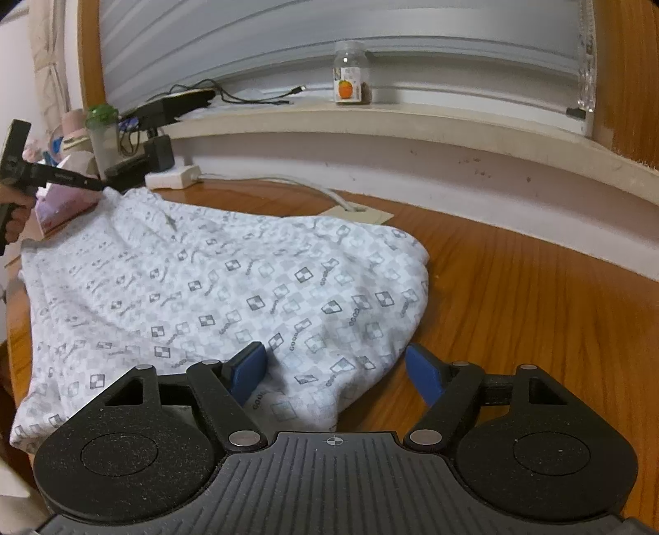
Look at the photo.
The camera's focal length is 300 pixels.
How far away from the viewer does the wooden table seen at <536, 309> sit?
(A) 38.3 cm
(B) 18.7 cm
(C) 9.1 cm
(B)
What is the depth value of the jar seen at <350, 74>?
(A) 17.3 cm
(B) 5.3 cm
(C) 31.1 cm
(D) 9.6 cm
(C)
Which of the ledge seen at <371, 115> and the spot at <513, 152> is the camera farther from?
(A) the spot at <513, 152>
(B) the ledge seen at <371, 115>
(B)
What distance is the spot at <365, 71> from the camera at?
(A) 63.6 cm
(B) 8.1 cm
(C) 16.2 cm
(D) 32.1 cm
(D)
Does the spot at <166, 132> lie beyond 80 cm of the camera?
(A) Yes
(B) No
(B)
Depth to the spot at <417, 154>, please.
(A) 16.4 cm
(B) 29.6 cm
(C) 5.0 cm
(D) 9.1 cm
(B)
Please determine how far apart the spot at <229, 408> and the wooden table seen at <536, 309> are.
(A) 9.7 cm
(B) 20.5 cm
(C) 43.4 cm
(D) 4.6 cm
(B)
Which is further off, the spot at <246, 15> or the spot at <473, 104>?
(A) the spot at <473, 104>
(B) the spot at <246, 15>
(B)
